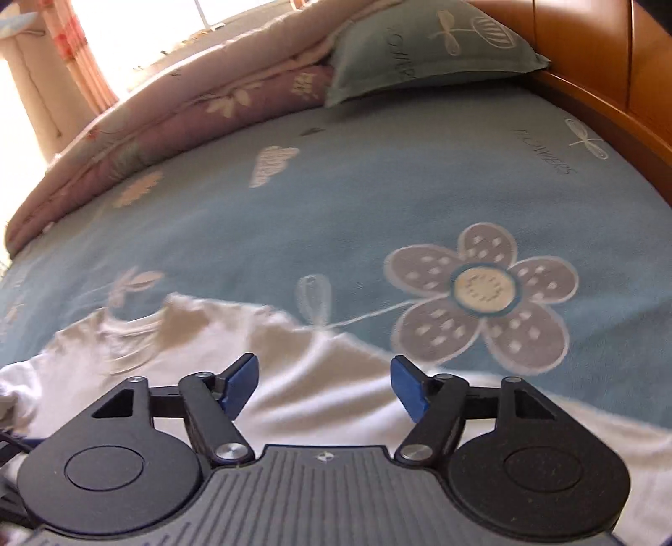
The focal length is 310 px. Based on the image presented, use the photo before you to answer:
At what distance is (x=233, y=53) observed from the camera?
1.791 ft

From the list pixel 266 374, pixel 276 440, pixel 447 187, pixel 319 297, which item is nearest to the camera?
pixel 276 440

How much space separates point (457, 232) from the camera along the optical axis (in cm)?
26.2

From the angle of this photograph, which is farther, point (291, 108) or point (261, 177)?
point (291, 108)

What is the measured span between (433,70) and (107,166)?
0.877 metres

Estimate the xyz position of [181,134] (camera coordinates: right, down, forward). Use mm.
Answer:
(-364, -385, 654)

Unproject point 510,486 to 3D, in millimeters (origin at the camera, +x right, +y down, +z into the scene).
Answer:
(34, 37, 42)

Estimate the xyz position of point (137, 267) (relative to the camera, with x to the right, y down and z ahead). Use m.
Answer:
(-0.264, -0.030, 0.378)

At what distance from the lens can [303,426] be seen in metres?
0.183

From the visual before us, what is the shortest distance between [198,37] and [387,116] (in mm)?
2176

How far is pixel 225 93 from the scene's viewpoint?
622 mm

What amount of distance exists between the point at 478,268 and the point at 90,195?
3.446 feet

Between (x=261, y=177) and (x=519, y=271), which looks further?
(x=261, y=177)

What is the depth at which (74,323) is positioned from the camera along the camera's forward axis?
0.338 meters

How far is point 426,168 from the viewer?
0.336 m

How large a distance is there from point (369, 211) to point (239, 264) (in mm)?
143

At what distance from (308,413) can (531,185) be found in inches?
12.30

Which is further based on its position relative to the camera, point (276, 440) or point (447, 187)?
point (447, 187)

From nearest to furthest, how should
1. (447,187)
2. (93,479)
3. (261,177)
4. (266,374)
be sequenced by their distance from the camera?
(93,479), (266,374), (447,187), (261,177)

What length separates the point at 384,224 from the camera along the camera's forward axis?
0.960ft

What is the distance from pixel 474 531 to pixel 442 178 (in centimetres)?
34.0

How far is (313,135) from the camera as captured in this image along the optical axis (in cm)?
48.5

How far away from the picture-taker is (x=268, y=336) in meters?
0.230
